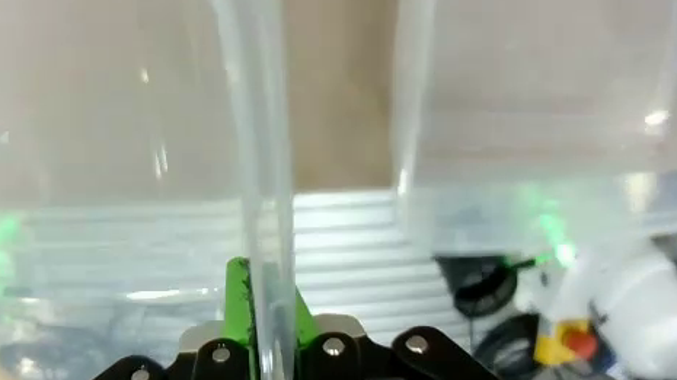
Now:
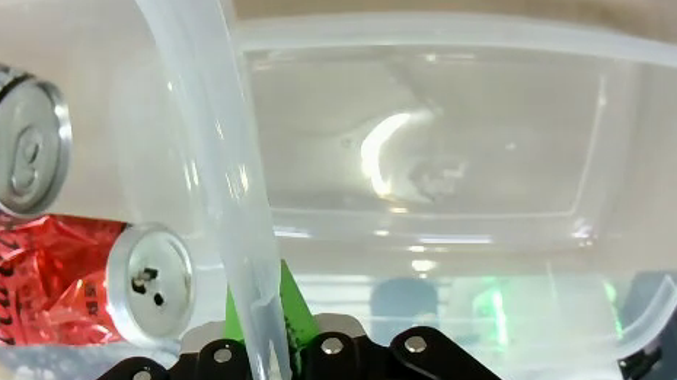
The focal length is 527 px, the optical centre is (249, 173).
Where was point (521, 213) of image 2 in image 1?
[618, 113]
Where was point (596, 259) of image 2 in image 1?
[659, 156]
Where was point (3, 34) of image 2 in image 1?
out of view
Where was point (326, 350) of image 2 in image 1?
on the gripper
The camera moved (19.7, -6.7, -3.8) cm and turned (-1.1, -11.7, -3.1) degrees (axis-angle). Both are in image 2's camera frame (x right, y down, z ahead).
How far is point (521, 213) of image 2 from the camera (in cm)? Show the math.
In image 1: (618, 113)
Lens distortion: too large to triangulate
Estimated depth ~ 34.0 cm
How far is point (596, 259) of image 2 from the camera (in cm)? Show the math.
In image 1: (659, 156)
Lens distortion: too large to triangulate
Estimated depth ~ 34.8 cm
